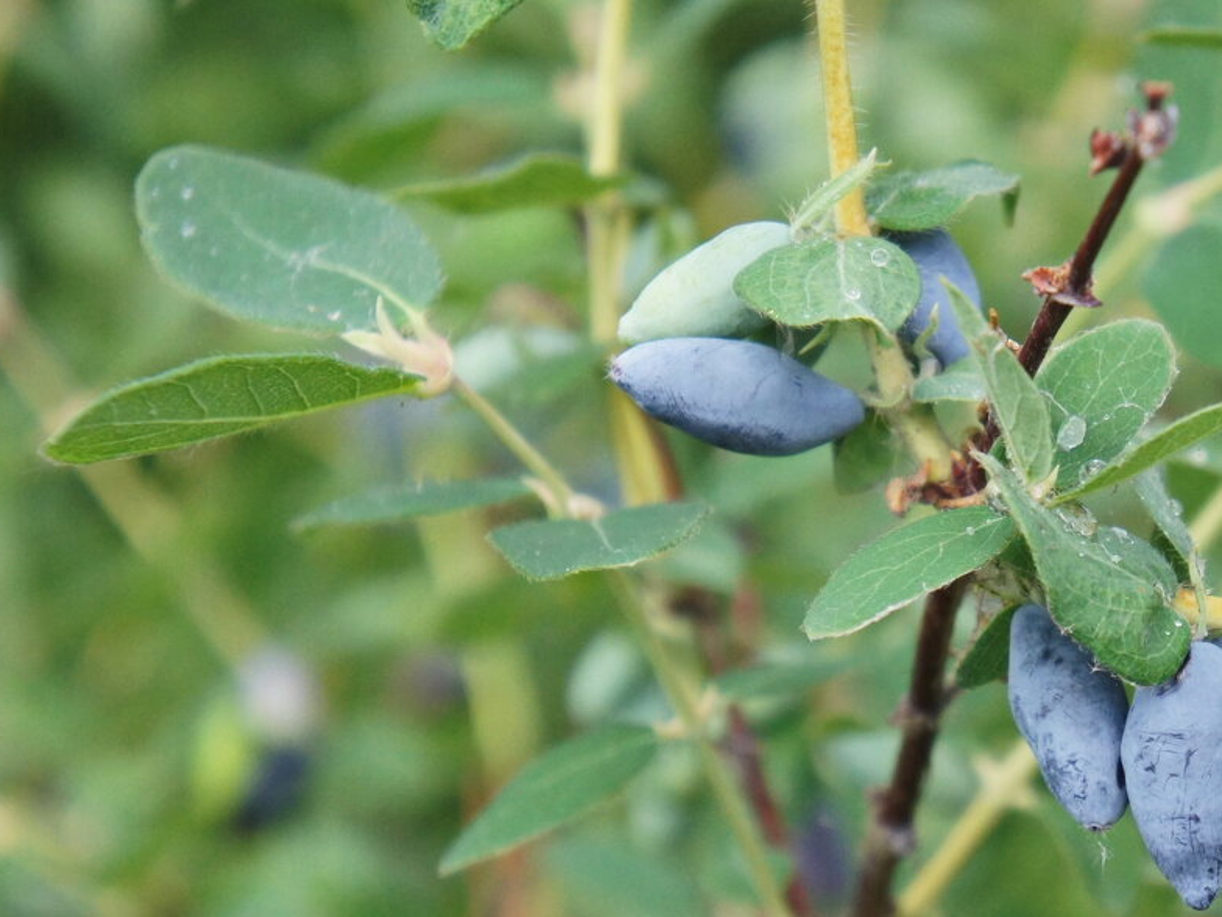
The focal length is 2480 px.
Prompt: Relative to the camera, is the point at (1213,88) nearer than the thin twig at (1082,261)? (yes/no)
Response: no

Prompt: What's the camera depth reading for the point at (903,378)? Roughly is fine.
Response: 8 inches.

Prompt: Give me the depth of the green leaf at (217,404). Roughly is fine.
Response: It's about 7 inches away.

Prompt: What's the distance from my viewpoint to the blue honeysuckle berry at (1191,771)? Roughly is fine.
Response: The depth is 7 inches.

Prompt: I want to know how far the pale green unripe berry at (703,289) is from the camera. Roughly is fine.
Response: Somewhere near 7 inches.

